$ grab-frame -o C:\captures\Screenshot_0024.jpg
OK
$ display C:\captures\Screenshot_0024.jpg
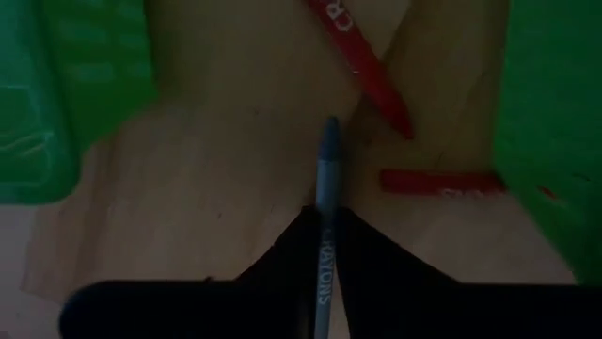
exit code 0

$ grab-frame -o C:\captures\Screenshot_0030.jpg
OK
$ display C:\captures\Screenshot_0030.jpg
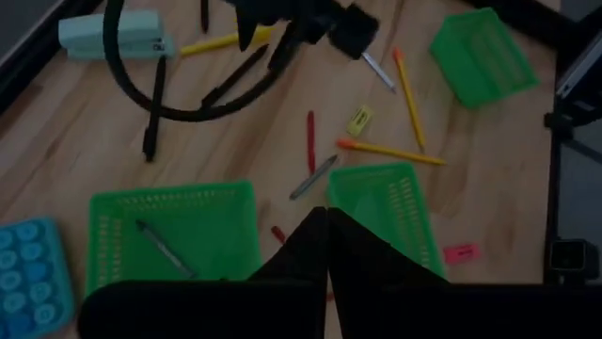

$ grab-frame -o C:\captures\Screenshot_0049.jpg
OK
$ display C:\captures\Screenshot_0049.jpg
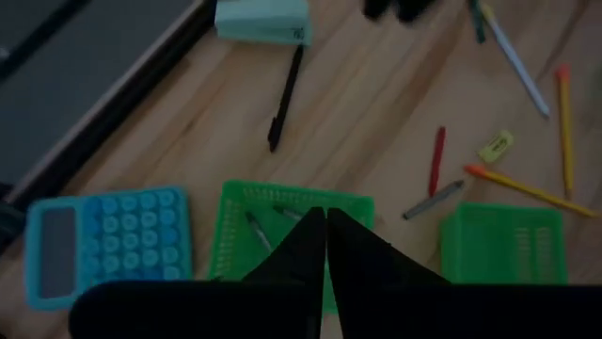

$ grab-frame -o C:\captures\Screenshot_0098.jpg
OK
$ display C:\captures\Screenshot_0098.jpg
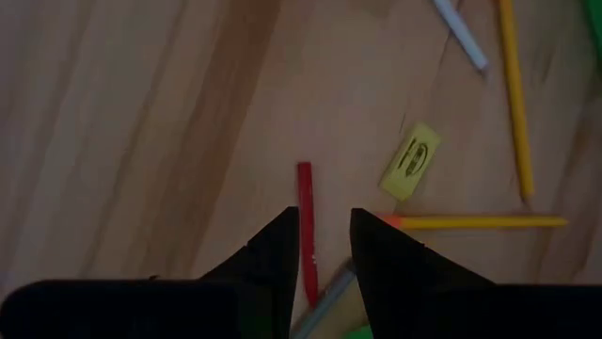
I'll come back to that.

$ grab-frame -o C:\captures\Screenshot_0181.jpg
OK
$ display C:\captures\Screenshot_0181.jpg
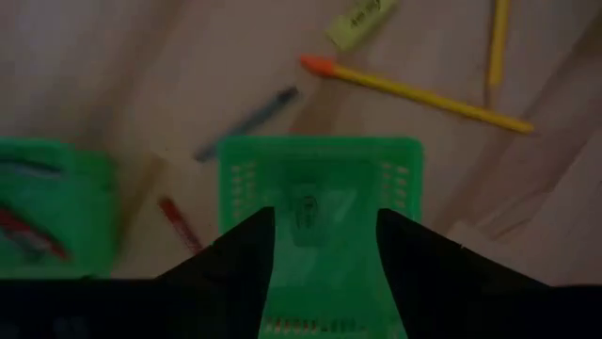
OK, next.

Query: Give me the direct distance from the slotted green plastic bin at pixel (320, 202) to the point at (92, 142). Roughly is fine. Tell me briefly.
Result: About 18 centimeters, straight-line.
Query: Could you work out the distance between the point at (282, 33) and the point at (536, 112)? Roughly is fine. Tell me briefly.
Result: It's about 19 centimeters.
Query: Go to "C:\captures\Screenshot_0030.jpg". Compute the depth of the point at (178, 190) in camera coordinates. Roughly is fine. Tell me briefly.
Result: 30 centimeters, roughly.
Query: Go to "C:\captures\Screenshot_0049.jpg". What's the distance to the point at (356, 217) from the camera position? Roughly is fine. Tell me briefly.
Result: Estimated at 33 centimeters.
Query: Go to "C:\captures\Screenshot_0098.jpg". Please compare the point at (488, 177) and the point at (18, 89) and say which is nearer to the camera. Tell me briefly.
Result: the point at (18, 89)
